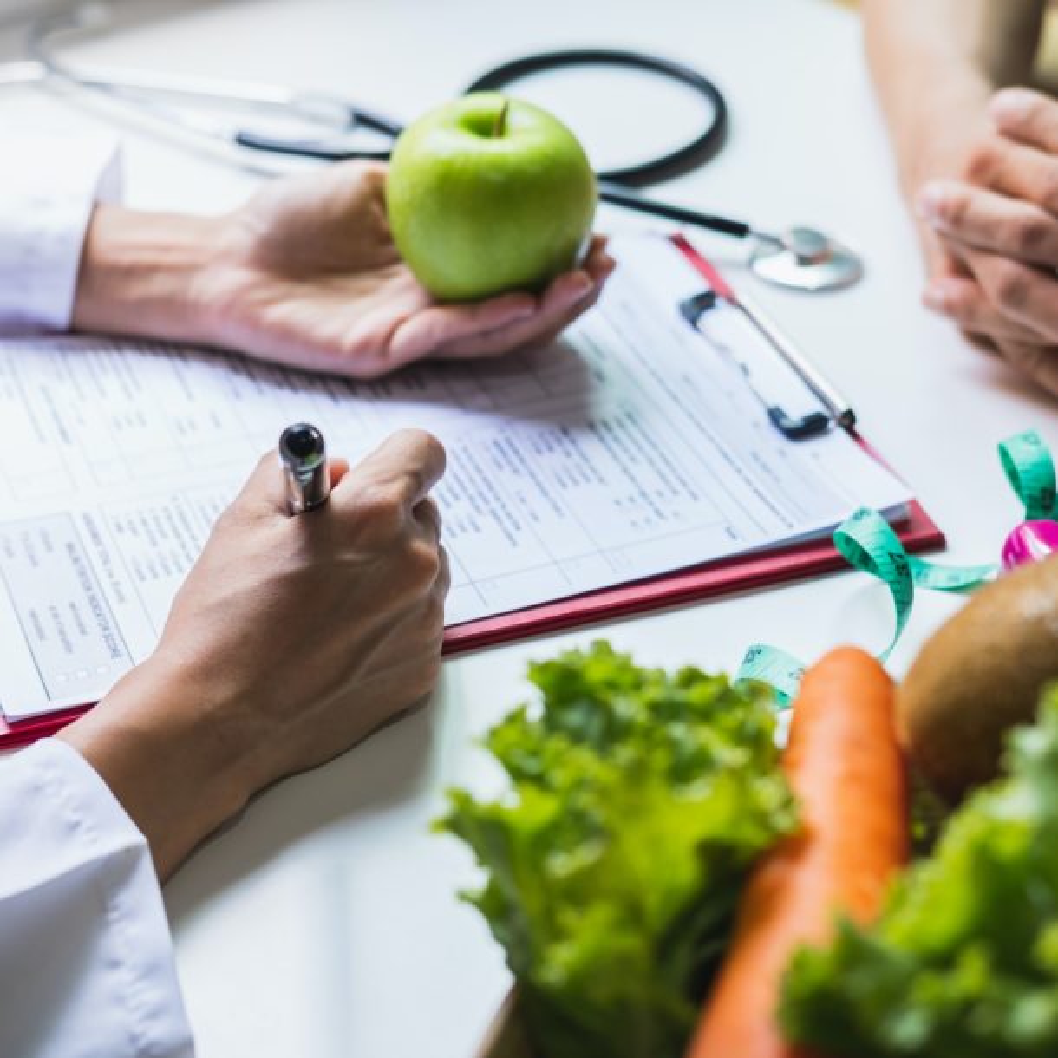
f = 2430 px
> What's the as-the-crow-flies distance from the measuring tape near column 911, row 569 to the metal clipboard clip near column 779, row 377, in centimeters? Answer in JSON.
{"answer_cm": 13.5}
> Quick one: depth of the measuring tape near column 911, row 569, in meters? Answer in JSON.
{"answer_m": 0.880}
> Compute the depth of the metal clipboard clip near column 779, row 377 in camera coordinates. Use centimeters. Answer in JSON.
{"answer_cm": 98.6}
